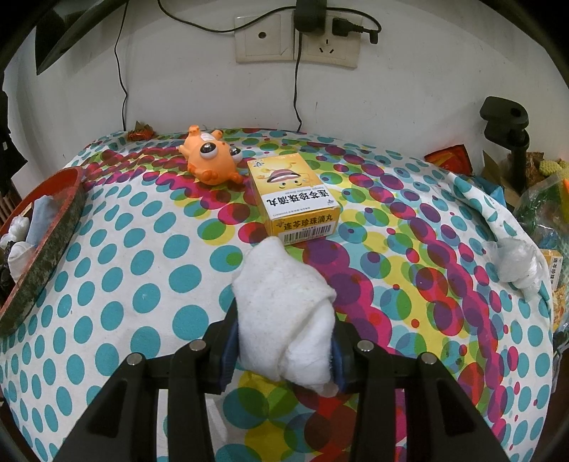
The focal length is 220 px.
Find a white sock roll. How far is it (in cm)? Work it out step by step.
Pixel: (285, 313)
Endpoints: (237, 318), (335, 316)
Span in the image = √((335 − 237)² + (318 − 316)²) = 98 px
Real span ≈ 4.1 cm
Distance from the camera = focal length × real span / span in the image = 220 × 4.1 / 98 = 9.2 cm
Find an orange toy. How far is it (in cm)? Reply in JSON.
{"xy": [210, 156], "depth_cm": 18.0}
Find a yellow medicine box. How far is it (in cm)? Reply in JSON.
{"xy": [295, 197], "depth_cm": 15.2}
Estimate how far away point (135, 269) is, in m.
0.147
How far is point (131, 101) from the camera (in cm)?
29.2
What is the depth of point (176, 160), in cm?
25.7
